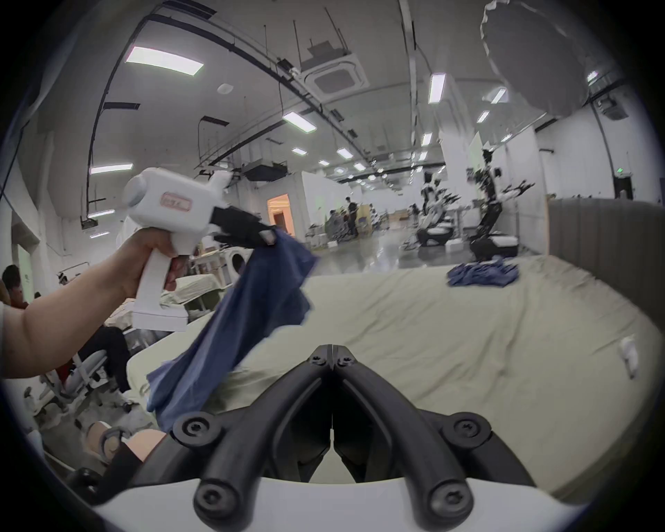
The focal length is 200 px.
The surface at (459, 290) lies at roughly 0.69 m from the camera.
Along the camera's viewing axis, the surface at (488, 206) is 2.01 m out.
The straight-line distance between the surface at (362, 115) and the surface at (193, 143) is 6.72 m.
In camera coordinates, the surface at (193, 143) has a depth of 5.38 m.
